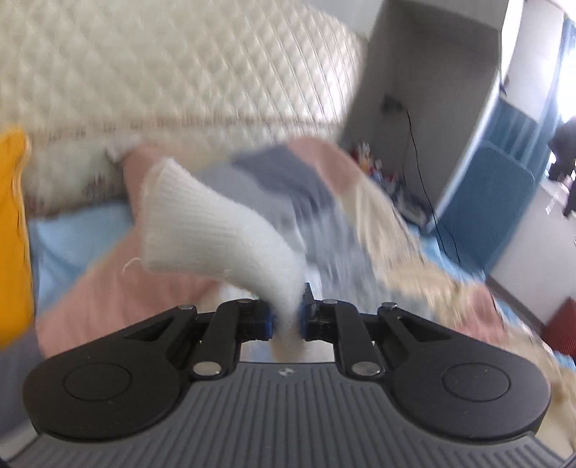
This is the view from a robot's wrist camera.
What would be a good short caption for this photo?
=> A gripper and a blurry white item above a patchwork bed.
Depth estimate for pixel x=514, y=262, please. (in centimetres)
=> 153.3
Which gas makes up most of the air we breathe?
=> Nitrogen
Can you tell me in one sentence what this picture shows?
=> A black two-jawed gripper is held over a bed with a patchwork cover, with a blurry white piece of what looks like cloth in front of it.
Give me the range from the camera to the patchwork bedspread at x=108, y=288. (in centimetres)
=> 26.2
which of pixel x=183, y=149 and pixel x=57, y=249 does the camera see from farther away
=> pixel x=183, y=149
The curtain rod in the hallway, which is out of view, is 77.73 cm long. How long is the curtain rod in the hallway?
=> The curtain rod in the hallway is 77.73 cm long.
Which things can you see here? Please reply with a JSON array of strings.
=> ["black gripper", "white cloth-like item", "patchwork bedspread", "quilted cream headboard", "yellow item at the left edge", "dark cable", "grey panel"]
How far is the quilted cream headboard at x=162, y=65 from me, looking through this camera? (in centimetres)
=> 40.6
